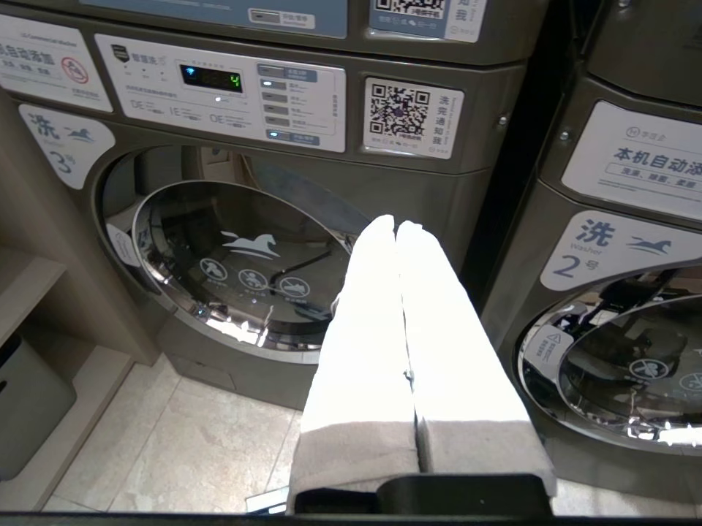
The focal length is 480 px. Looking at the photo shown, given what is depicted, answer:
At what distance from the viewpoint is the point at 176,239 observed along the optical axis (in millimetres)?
809

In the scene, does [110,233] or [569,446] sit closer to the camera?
[110,233]

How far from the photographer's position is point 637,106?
1.418 feet

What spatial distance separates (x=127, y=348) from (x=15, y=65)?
2.757 ft

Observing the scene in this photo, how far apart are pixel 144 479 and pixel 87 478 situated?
0.137m

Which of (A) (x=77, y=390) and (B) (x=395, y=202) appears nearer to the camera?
(B) (x=395, y=202)

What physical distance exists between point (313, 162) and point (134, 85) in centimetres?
21.7

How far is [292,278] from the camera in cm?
80.7

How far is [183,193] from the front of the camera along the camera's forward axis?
71.4 centimetres

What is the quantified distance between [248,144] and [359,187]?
0.143 m

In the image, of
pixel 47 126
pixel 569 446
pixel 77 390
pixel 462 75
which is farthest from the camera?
pixel 77 390

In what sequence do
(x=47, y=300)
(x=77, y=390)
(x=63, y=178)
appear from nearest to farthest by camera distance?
(x=63, y=178)
(x=47, y=300)
(x=77, y=390)

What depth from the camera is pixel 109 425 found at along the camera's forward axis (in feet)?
4.031

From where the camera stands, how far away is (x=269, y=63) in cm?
48.6

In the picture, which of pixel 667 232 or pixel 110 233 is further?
pixel 110 233

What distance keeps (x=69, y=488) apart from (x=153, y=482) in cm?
19.8

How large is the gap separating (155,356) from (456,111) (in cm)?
111.4

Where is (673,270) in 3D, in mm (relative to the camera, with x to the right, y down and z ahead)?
(385, 9, 571)

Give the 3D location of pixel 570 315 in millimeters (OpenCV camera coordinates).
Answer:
(314, 76, 687)

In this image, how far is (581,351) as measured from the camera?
749 mm

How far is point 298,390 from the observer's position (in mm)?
1137

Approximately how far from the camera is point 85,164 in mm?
683

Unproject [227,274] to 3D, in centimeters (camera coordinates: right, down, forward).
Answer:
(-21.7, 2.0, 84.4)
